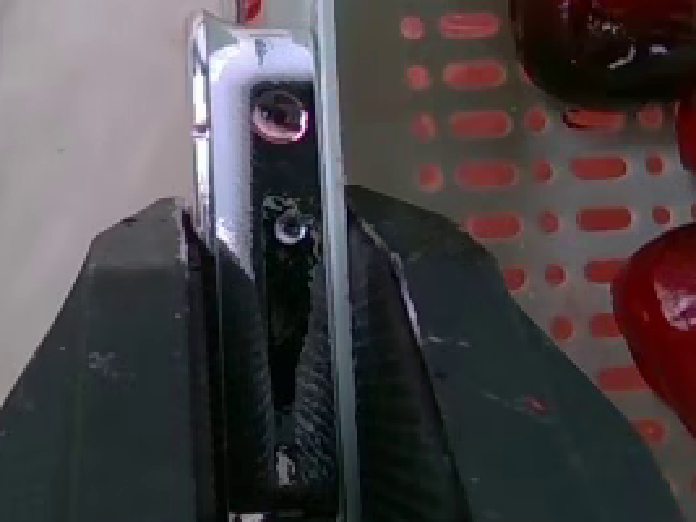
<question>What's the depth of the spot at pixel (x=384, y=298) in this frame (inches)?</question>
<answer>around 3.1 in</answer>
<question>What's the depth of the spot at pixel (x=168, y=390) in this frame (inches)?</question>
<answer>around 2.6 in</answer>
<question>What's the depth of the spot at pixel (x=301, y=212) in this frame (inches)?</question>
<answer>around 3.3 in</answer>
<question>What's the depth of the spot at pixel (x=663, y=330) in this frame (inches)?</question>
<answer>around 5.8 in</answer>
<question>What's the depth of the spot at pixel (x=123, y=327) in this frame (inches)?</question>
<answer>around 2.8 in</answer>
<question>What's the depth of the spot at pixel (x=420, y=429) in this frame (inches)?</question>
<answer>around 2.7 in</answer>
